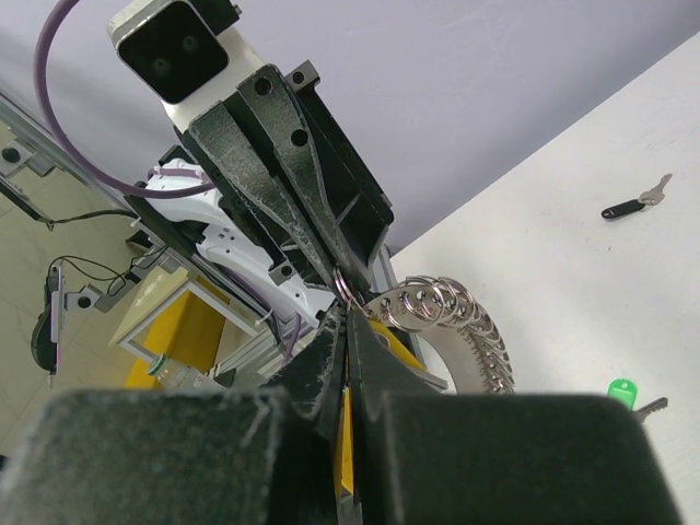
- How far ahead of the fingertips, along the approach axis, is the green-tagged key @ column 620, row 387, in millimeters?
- About 82 millimeters along the axis.
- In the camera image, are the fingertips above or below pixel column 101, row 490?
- In the camera image, the fingertips are above pixel column 101, row 490.
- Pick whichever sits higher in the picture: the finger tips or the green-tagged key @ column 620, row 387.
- The finger tips are higher in the picture.
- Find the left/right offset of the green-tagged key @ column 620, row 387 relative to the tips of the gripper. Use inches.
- Just about 9.9 inches to the right.
